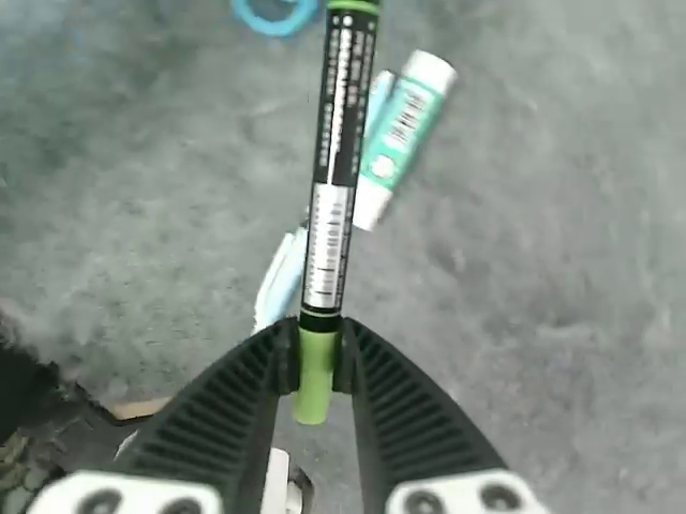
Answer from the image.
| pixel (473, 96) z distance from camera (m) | 0.229 |
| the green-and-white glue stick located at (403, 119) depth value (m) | 0.221 |
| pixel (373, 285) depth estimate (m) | 0.246 |
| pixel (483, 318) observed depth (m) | 0.255 |
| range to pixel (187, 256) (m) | 0.235 |
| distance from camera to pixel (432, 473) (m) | 0.083 |
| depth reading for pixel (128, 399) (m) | 0.250 |
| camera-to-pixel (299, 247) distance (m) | 0.233 |
